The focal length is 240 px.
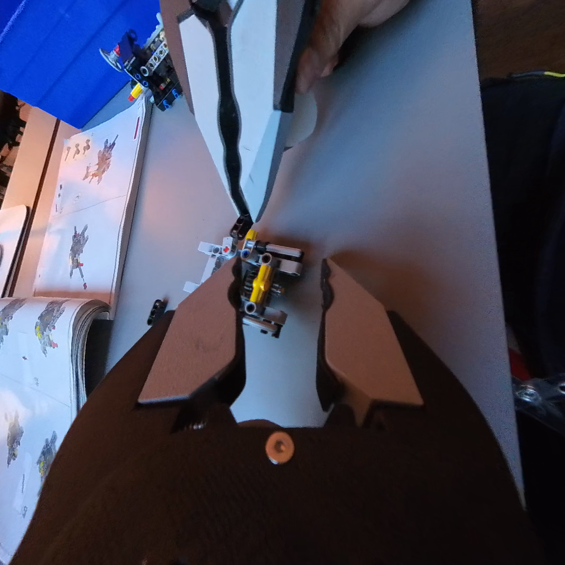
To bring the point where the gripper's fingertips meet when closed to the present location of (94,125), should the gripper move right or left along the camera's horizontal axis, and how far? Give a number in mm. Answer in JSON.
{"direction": "left", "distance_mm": 284}

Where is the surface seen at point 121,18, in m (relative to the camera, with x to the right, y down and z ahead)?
(-0.185, -0.302, 0.272)

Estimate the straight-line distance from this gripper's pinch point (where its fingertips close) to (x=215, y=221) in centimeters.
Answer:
8.9

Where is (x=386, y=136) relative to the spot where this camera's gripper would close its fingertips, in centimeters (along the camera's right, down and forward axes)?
(6.8, -8.0, 0.2)

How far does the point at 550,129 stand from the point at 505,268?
0.119 m

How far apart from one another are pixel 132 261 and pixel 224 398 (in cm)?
23.3

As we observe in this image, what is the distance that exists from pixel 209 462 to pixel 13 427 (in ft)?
1.306

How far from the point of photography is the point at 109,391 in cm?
6.4

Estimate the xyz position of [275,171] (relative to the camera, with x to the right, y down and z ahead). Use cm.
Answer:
(-0.4, -6.5, 13.9)

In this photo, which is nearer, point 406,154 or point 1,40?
point 406,154

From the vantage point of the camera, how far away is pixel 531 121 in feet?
0.646

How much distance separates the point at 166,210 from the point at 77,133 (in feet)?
1.004

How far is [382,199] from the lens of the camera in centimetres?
14.8

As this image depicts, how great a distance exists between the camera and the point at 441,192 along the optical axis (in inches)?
5.28

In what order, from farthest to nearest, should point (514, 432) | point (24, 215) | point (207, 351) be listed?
point (24, 215) > point (514, 432) > point (207, 351)

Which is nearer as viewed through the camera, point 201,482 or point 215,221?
point 201,482

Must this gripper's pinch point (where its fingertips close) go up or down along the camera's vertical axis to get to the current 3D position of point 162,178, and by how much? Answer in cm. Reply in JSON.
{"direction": "up", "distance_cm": 9.7}

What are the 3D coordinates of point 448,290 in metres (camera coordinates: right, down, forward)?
(0.087, 0.004, 0.124)

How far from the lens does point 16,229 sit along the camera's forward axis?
40.5 cm

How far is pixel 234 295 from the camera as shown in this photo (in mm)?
105

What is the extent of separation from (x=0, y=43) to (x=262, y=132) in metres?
0.388

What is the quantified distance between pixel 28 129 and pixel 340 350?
0.775m

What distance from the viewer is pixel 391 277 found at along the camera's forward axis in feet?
0.449

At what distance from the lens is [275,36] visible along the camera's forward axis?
0.099 m

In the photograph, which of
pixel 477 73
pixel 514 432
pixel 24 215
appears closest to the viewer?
pixel 514 432

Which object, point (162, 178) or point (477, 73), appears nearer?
point (477, 73)

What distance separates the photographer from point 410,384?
66 mm
